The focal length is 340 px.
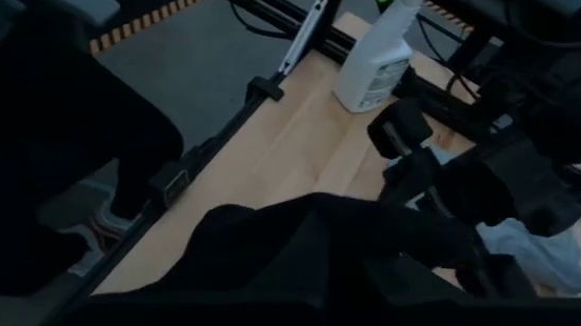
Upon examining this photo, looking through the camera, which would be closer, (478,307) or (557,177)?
(478,307)

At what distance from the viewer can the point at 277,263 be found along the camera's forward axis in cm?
6.9

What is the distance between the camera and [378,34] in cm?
51.1

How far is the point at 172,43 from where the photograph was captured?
1746mm

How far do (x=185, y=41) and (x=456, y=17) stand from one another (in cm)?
133.9

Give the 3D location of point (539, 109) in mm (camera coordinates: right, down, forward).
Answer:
(205, -44, 275)

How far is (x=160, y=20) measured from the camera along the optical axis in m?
1.802

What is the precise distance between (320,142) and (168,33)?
1521 mm

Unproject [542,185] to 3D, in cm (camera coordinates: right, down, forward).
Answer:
(17.7, 1.6, 23.4)

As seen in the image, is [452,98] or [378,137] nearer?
[378,137]

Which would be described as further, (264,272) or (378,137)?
(378,137)

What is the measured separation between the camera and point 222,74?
1718 millimetres

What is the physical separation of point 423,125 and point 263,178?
0.890ft

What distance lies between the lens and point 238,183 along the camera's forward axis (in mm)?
494

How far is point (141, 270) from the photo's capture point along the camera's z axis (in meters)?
0.402

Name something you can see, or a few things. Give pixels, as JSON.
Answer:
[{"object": "cloth", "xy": [277, 248]}]

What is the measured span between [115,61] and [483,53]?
1.513m

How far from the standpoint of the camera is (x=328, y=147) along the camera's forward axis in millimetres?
569
